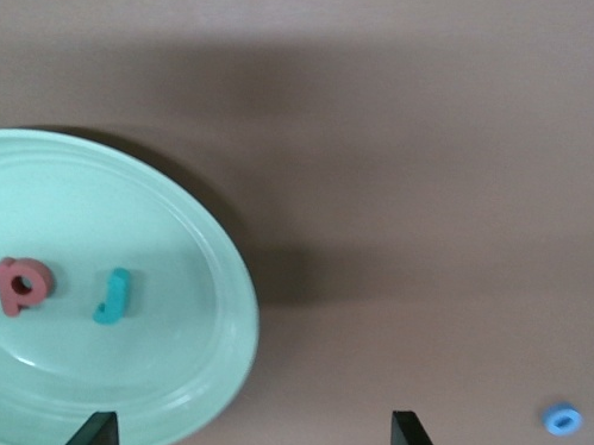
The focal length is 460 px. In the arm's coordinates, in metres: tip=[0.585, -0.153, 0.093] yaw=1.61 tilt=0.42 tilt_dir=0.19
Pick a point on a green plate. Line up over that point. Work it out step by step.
Green plate: pixel (61, 200)
Going straight down, the gripper lands at: (254, 296)
Offset right in the image ≈ -0.089 m
Offset up in the image ≈ 0.050 m
Image right, in the arm's axes = (cos(yaw), sin(yaw)) = (cos(1.61), sin(1.61)) = (-0.039, 0.999)
Image up, in the arm's axes = (-sin(yaw), cos(yaw)) = (-0.999, -0.039)
Move = offset right * image right + offset up * image up = -0.089 * (-0.039, 0.999) + 0.050 * (-0.999, -0.039) = (-0.046, -0.091) m
New position = tip + move = (0.585, -0.153) + (-0.046, -0.091) = (0.539, -0.244) m
Distance to move = sqrt((-0.046)^2 + (-0.091)^2) = 0.102 m
Already lined up (within 0.02 m)? 0.102 >= 0.02, so no
